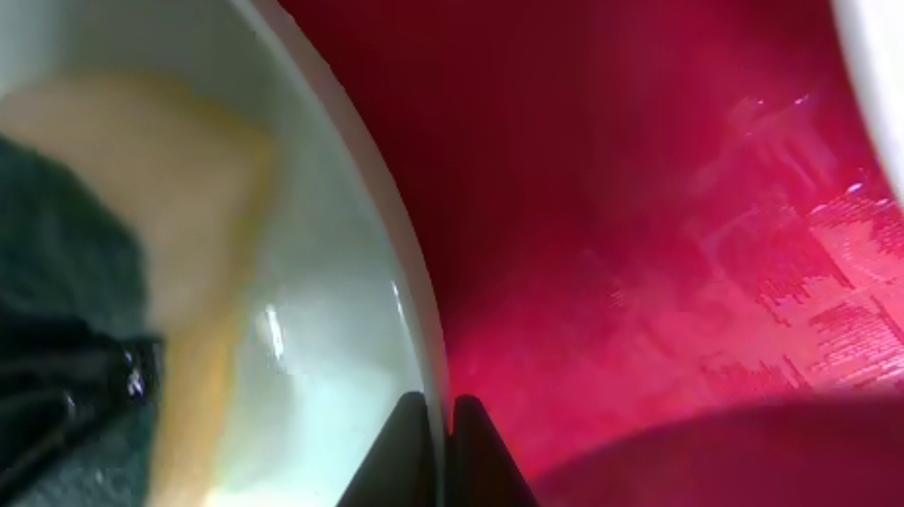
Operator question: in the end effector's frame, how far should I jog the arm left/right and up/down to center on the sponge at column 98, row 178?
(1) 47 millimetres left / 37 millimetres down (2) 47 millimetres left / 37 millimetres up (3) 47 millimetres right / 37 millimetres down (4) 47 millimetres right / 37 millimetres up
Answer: (2) 47 millimetres left / 37 millimetres up
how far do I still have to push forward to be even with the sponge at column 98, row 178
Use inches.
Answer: 0.3 inches
